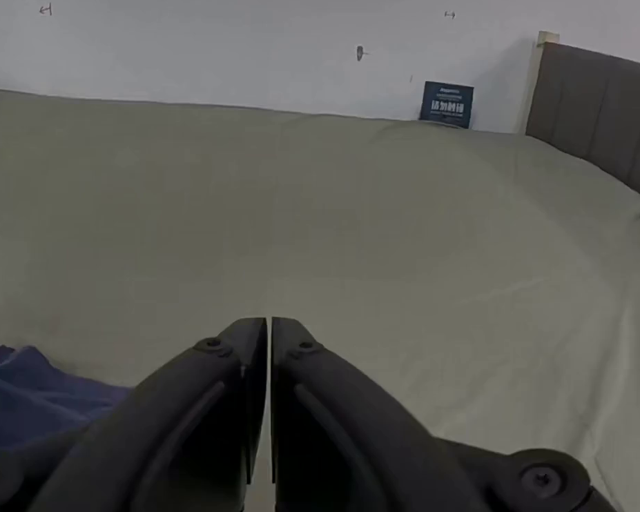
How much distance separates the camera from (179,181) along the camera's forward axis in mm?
573

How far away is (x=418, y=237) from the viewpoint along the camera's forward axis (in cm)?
53.1

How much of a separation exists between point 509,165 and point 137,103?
3.196 feet

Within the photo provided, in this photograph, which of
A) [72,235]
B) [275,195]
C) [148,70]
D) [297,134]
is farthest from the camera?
[148,70]

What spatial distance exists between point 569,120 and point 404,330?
90.6 centimetres

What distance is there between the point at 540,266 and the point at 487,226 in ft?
0.356

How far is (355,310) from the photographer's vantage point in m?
0.400

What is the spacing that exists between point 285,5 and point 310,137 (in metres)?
0.427

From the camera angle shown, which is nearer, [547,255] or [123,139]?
[547,255]

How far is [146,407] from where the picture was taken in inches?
2.72

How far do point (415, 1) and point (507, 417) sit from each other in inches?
42.61

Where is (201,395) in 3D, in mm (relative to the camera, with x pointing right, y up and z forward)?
(-23, -30, 77)

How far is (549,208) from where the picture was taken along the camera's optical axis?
0.644 metres

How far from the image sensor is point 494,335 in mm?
390

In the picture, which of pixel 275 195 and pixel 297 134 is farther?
pixel 297 134

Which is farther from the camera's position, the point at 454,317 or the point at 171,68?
the point at 171,68

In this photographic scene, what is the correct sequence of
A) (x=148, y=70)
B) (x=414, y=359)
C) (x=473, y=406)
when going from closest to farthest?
(x=473, y=406) < (x=414, y=359) < (x=148, y=70)

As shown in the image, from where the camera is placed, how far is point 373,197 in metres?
0.619

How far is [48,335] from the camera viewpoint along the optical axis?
290 mm

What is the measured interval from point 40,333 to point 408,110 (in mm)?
1129

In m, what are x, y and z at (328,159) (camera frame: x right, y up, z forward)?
(0.019, 0.182, 0.735)

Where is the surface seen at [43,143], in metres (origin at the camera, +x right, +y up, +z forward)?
(-0.533, 0.190, 0.608)

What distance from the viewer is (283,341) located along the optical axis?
0.100m
